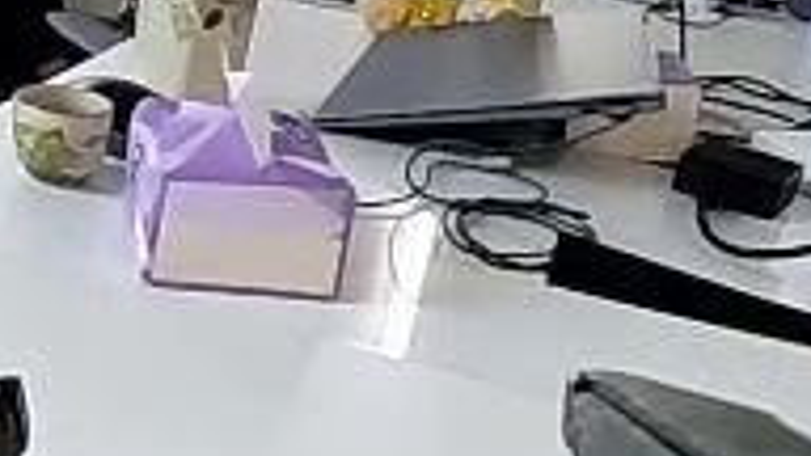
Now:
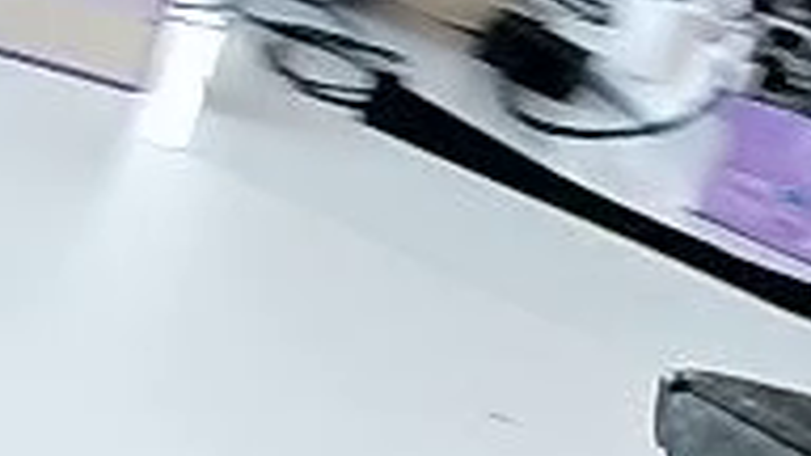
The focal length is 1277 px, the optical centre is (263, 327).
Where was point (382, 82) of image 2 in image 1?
[565, 241]
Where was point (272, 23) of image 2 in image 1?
[460, 202]
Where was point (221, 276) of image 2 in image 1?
out of view
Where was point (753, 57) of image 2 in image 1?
out of view
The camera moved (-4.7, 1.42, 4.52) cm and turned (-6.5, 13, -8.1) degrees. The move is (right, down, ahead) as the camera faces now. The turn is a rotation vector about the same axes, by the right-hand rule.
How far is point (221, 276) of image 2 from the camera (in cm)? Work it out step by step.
Same point in image 1: out of view, so can't triangulate
Estimated depth ≈ 45.8 cm
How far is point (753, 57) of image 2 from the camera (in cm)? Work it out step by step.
Same point in image 1: out of view, so can't triangulate
Estimated depth ≈ 90.8 cm
